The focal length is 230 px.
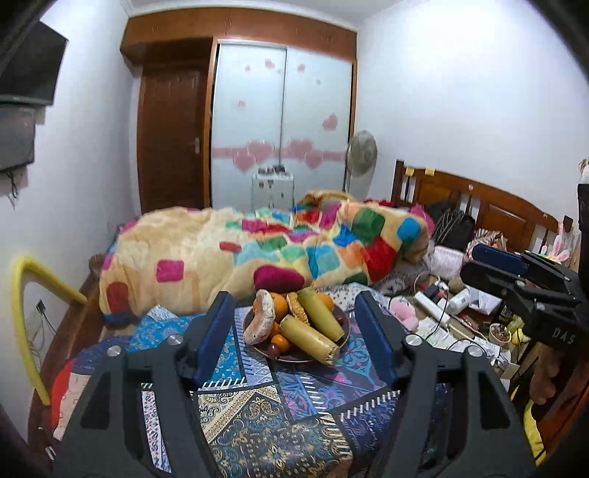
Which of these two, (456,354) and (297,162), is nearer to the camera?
(456,354)

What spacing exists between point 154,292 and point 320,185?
2.06 m

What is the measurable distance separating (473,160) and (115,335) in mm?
1957

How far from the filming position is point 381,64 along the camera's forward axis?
62.95 inches

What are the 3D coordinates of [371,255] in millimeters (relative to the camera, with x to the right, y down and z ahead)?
(283, 69, 804)

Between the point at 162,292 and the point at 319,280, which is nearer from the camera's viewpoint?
the point at 162,292

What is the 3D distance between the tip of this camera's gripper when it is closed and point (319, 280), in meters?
0.61

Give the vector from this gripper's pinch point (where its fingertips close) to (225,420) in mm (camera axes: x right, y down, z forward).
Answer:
(-93, 210, 87)

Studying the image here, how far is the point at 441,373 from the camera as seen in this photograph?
64 mm

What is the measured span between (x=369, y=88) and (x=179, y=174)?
232.4 cm

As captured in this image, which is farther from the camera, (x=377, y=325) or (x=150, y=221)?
(x=150, y=221)

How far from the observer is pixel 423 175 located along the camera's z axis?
1.45 metres

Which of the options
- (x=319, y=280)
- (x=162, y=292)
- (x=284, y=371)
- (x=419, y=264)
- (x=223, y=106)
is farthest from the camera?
(x=223, y=106)

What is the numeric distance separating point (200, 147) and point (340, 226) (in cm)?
212.3

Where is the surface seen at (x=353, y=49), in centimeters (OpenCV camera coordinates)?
(66.5, -213.5, 185.3)

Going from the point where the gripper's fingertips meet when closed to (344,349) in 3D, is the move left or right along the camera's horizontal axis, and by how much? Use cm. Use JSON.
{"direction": "right", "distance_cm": 8.8}

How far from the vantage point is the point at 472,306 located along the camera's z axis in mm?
656

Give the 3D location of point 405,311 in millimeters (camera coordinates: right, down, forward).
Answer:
(370, 250, 665)

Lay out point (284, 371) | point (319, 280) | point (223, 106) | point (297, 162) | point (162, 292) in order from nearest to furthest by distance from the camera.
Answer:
point (284, 371), point (162, 292), point (319, 280), point (223, 106), point (297, 162)

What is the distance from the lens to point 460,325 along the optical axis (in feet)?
2.06

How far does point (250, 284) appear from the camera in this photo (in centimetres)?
61.3

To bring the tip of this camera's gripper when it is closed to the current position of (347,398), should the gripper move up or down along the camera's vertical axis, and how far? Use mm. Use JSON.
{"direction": "down", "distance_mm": 198}

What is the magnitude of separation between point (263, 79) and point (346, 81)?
36.25 inches

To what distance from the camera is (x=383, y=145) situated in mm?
1851

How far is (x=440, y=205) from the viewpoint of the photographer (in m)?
1.23

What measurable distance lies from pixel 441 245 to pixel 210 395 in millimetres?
1197

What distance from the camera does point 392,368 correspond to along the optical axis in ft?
0.24
